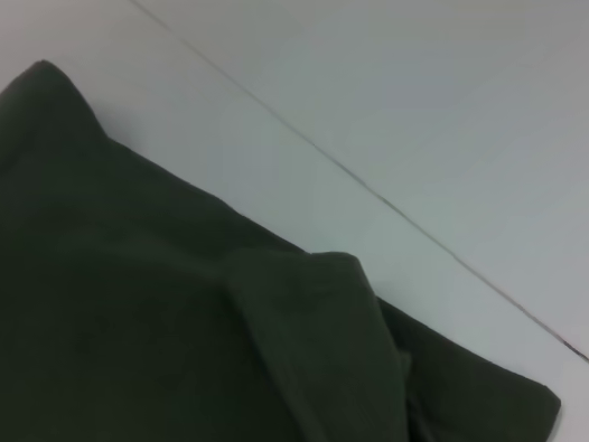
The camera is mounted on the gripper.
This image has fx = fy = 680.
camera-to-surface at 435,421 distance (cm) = 27.1
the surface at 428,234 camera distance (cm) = 33.3
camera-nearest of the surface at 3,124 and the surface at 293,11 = surface at 3,124
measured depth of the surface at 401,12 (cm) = 43.2
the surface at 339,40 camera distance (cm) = 40.1
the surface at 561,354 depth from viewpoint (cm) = 31.0
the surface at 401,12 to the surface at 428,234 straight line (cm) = 17.0
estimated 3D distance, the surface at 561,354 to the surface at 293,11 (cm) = 24.3
